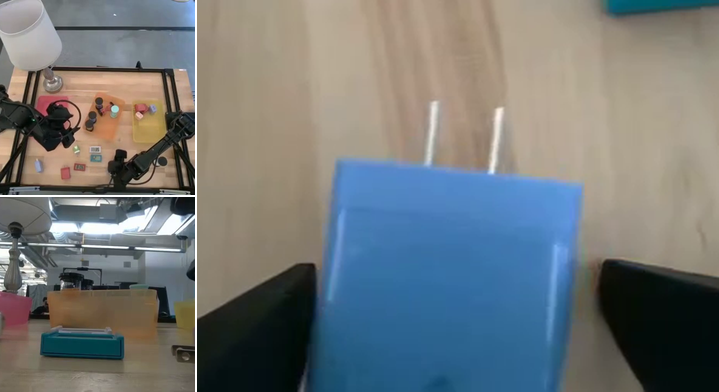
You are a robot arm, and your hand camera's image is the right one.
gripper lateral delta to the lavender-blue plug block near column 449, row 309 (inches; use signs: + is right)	-0.2
